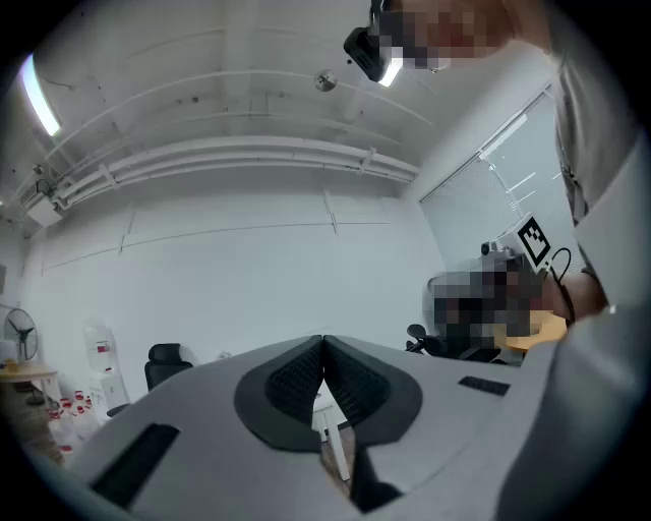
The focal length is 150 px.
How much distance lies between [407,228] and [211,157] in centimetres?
252.9

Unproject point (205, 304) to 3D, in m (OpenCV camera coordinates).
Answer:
(-1.010, 0.382, 1.098)

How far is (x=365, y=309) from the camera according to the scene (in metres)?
1.466

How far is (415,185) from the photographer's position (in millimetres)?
1916

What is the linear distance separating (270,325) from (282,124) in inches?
91.49

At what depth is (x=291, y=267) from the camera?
1419 mm

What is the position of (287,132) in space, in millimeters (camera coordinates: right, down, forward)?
(-490, -1697, 1670)

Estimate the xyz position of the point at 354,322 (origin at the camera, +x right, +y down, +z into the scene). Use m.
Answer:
(0.289, 0.592, 1.396)

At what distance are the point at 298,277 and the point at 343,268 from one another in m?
0.465

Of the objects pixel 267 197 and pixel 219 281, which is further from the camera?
pixel 267 197

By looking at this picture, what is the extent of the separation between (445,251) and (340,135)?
211.2cm

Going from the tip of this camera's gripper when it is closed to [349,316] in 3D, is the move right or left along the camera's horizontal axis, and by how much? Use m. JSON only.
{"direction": "right", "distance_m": 0.231}

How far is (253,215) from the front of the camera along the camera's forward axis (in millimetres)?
1494

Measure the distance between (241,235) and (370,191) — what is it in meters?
1.840

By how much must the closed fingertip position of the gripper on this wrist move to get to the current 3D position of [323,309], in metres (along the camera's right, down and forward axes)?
(-0.011, 0.401, 1.254)

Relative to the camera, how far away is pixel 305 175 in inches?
74.54

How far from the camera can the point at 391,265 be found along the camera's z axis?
5.701 ft

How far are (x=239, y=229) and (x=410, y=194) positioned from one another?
2.335 metres

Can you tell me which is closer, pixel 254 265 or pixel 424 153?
pixel 254 265

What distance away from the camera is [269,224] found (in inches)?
59.19

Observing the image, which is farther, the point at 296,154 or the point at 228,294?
the point at 296,154

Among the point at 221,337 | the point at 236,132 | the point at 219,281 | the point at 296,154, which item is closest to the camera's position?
the point at 221,337

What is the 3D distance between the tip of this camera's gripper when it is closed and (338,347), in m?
0.020

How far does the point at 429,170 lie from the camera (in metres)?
1.626

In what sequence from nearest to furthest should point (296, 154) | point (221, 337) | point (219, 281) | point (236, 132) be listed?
point (221, 337), point (219, 281), point (296, 154), point (236, 132)

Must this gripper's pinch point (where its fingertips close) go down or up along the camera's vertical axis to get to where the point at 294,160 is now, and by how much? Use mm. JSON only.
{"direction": "up", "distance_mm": 1102}

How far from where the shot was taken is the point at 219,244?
1293 mm
